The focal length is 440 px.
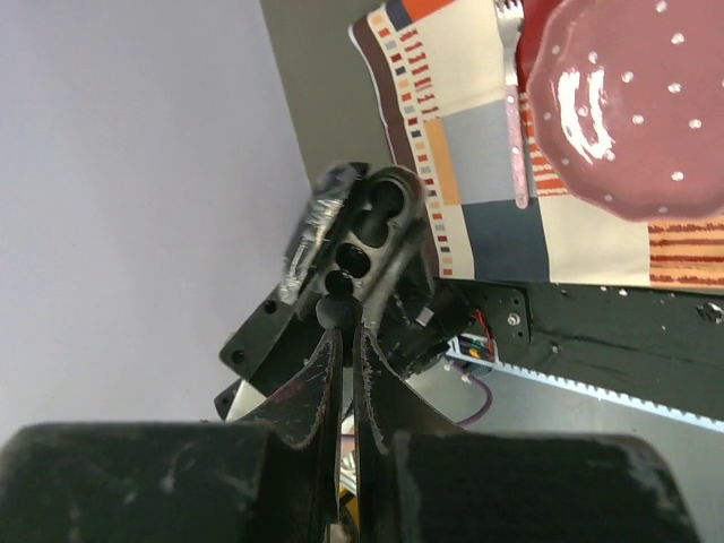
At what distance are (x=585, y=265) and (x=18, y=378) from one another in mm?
647

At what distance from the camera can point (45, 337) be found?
539 millimetres

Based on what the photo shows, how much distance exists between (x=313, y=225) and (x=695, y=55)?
1.006 feet

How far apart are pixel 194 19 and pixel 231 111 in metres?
0.127

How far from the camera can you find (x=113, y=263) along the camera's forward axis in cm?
58.0

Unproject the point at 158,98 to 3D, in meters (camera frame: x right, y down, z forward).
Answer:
(-0.274, -0.238, 0.594)

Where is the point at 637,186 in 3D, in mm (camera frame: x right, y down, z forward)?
(221, -71, 351)

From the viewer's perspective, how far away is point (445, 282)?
1.824 ft

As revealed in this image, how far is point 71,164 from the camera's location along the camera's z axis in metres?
0.538

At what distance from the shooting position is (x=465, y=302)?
53.5cm

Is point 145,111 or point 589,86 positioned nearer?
point 589,86

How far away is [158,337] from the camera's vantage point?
24.78 inches

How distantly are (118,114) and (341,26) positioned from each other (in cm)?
30.5

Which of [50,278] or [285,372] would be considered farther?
[50,278]

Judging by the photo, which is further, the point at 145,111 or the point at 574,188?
the point at 145,111

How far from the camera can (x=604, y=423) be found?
0.470 m

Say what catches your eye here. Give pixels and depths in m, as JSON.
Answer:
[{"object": "pink fork", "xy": [515, 125], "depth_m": 0.409}, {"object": "small black earbud", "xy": [334, 312], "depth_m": 0.147}]

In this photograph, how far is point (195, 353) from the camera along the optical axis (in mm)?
667
